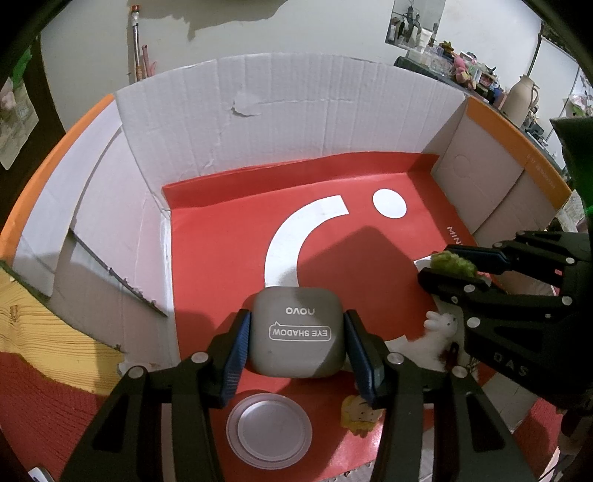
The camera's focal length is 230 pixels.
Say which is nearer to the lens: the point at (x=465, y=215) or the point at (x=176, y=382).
That would be the point at (x=176, y=382).

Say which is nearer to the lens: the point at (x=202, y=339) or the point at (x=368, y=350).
That would be the point at (x=368, y=350).

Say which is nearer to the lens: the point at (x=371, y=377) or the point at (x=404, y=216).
That would be the point at (x=371, y=377).

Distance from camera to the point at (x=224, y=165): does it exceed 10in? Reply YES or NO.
NO

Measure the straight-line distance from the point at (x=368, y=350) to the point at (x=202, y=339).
It's about 3.6in.

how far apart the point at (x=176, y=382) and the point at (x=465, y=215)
Straight line: 9.9in.

